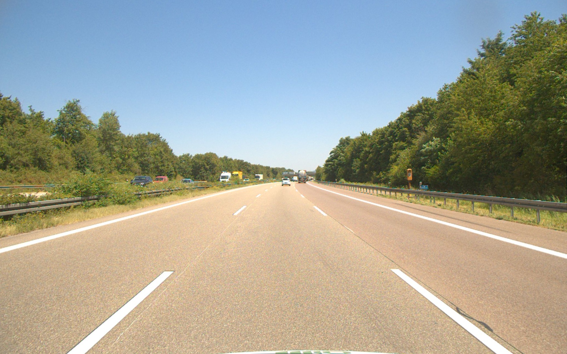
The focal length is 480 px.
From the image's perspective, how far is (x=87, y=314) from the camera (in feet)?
17.4

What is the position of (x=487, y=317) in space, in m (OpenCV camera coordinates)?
(2.21, 1.52, 5.28)

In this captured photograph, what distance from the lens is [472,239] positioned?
482 inches

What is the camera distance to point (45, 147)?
205 ft

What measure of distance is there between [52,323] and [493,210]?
871 inches

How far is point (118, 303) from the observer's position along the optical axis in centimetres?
577

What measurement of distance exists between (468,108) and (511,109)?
4922 millimetres

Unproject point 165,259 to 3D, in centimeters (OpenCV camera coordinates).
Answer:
(-229, 152, 887)

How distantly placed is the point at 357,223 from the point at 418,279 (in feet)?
29.3

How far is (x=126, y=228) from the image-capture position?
46.4 feet

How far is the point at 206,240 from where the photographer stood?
1161cm

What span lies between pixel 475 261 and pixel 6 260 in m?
8.61

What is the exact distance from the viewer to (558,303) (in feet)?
19.4

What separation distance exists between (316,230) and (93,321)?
30.8 feet

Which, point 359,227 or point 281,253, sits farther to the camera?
point 359,227

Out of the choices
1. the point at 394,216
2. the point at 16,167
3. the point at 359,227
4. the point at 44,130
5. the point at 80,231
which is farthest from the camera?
the point at 44,130

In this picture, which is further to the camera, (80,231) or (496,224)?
(496,224)

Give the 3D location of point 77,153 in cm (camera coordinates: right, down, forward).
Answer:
(-3312, -303, 7503)

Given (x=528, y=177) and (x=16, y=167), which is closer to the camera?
(x=528, y=177)

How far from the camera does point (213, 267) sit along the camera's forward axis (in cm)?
812

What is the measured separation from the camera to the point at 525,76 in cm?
3115

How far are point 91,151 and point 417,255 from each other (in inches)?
3012

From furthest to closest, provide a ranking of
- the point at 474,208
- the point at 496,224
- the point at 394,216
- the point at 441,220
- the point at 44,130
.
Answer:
the point at 44,130 → the point at 474,208 → the point at 394,216 → the point at 441,220 → the point at 496,224
